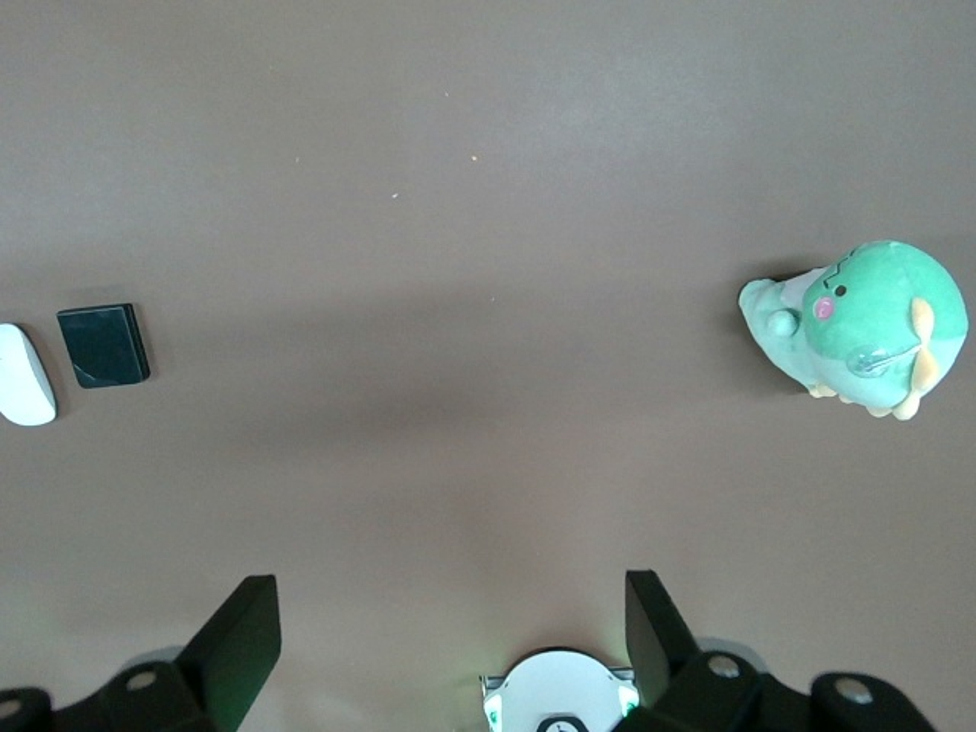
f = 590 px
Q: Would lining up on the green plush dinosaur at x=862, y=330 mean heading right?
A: Yes
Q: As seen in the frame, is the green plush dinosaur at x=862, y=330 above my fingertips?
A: Yes
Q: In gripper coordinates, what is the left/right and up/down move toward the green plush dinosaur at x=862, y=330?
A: Right: 27.9 centimetres, then up: 5.7 centimetres
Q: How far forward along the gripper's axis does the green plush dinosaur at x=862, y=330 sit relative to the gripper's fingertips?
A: 26.1 centimetres
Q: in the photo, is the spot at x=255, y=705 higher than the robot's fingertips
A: No
